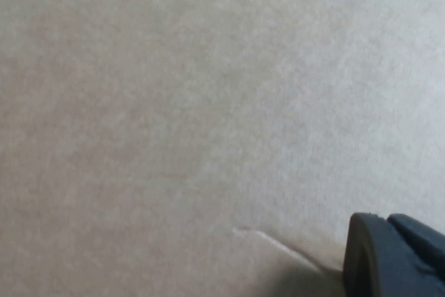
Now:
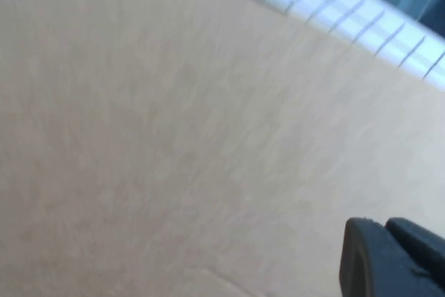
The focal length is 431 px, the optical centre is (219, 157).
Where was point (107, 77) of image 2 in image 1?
out of view
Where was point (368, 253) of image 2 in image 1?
on the gripper
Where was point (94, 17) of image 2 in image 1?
out of view
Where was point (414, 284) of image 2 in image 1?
on the gripper
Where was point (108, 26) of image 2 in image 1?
out of view
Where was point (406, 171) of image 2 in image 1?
out of view
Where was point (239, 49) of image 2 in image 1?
out of view
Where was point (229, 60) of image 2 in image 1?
out of view
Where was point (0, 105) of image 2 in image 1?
out of view
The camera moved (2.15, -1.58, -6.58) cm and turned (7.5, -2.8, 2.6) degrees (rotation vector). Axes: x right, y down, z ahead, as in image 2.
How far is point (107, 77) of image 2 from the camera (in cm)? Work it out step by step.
Match in image 1: out of view, so can't triangulate
Depth ~ 37.6 cm
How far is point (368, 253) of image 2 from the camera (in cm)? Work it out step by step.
Match in image 1: it moves with the camera, so can't triangulate
Depth ~ 9.5 cm
